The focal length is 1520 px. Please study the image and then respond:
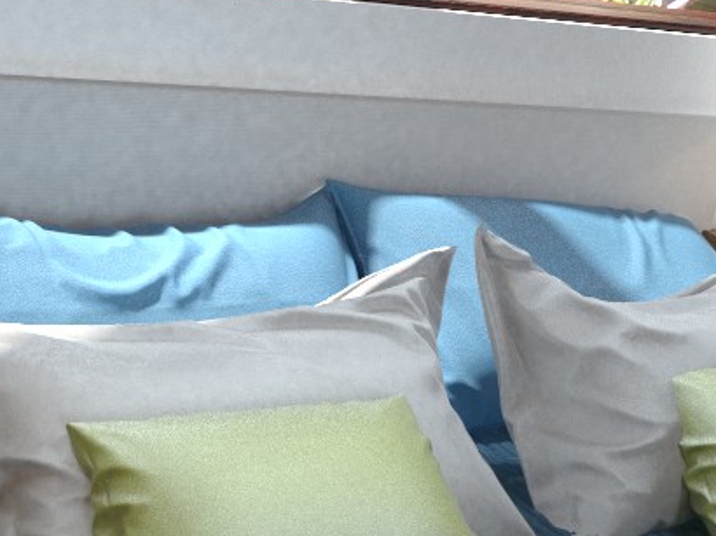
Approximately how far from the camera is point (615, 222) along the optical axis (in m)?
2.80

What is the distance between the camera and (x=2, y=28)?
221 centimetres

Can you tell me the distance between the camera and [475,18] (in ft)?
8.80

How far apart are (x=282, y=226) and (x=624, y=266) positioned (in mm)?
677

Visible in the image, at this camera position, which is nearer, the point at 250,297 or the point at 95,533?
the point at 95,533

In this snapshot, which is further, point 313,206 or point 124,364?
point 313,206

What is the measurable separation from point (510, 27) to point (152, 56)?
711 millimetres

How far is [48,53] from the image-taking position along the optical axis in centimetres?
226

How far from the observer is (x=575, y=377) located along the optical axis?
2262 millimetres

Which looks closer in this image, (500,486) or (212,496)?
(212,496)

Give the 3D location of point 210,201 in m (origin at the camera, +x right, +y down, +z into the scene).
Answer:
(-0.24, -0.11, 2.47)

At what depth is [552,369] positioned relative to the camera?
7.48 ft

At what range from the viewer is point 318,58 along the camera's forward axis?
8.30ft

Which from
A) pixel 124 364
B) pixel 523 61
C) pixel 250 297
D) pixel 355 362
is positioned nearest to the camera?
pixel 124 364

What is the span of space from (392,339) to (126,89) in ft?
1.89

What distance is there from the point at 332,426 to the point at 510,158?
105cm

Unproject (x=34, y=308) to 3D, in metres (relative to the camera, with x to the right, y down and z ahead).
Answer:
(-0.43, 0.05, 2.01)

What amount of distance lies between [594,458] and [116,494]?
77cm

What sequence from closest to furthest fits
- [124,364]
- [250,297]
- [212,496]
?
[212,496], [124,364], [250,297]

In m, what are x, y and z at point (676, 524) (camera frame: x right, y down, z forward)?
(0.45, 0.36, 2.25)

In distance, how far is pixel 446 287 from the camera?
97.3 inches

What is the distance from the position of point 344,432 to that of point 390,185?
2.84ft

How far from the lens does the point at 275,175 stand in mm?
2519
